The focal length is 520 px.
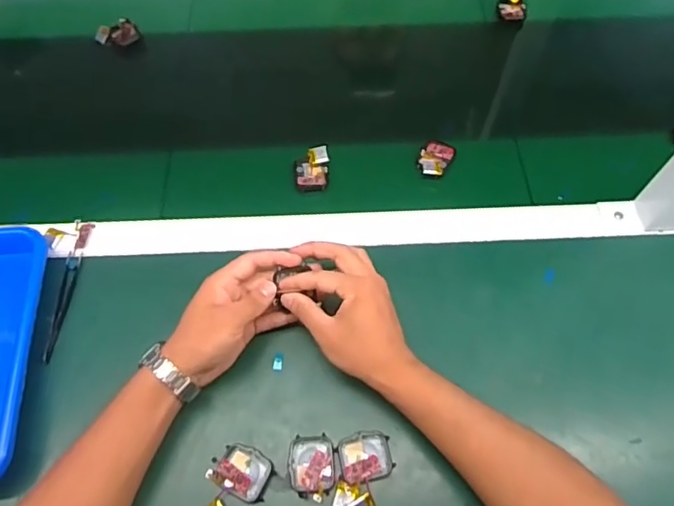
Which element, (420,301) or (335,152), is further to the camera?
(335,152)

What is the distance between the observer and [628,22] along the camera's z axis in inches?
44.72

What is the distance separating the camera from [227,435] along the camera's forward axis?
463 mm

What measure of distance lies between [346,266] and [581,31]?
3.484 feet

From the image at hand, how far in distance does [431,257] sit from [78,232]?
37.4 cm

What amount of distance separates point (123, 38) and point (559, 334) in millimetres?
642

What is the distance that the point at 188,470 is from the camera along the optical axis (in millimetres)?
451

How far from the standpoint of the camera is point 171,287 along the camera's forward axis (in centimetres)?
55.3

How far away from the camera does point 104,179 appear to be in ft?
1.962

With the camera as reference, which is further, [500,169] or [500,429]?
[500,169]

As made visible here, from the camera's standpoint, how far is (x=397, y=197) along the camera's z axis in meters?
0.581

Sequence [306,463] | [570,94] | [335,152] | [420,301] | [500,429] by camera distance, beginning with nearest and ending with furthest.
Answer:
[500,429] → [306,463] → [420,301] → [335,152] → [570,94]

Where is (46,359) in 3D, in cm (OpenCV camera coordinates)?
(-27.3, 10.0, 49.1)

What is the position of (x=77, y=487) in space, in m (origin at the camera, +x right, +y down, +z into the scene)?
(-0.198, 0.179, 0.397)

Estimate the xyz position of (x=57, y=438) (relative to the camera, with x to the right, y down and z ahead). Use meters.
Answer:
(-0.257, 0.170, 0.479)

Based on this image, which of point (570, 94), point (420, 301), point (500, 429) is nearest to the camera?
point (500, 429)

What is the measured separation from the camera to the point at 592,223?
546 millimetres

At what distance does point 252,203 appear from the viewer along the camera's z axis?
0.582 meters

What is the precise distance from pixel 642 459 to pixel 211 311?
1.288 ft

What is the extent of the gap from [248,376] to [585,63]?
3.742 ft

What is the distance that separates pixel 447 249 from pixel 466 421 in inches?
7.42

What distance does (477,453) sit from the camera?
0.401 meters
